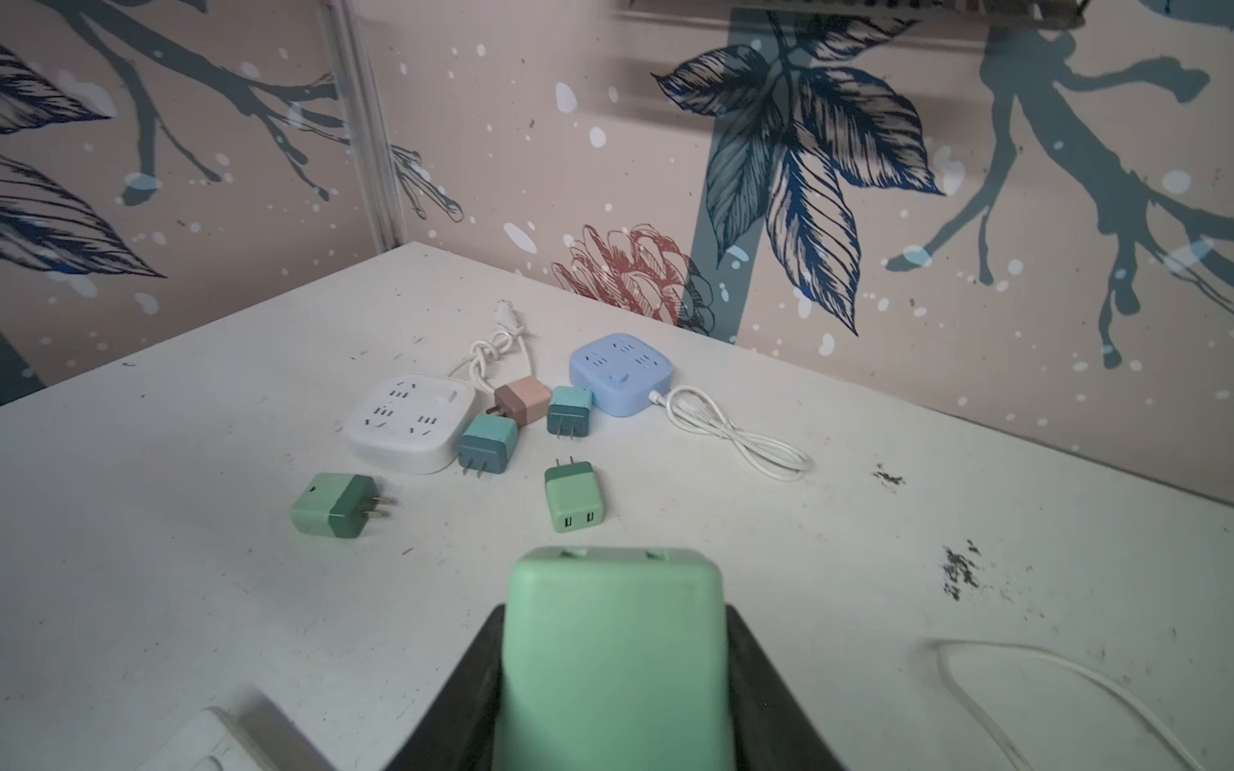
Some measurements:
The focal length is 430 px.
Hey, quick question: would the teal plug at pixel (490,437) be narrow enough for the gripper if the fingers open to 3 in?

yep

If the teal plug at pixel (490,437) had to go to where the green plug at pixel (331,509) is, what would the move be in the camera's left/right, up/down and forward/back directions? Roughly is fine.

left 4 in, down 2 in and back 3 in

